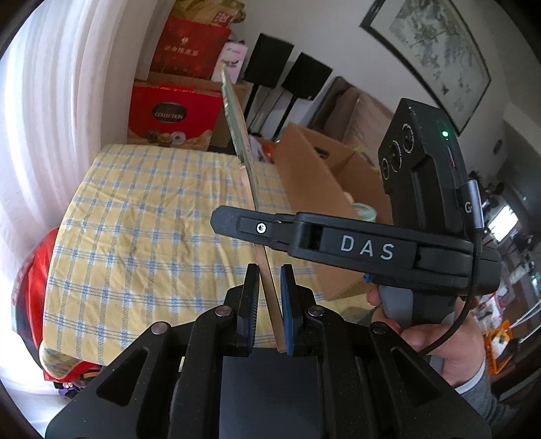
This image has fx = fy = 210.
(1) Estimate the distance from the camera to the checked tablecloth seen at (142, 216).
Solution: 10.3 inches.
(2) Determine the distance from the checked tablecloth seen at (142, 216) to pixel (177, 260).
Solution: 3.5 inches.
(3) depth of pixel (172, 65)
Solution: 19.5 inches.
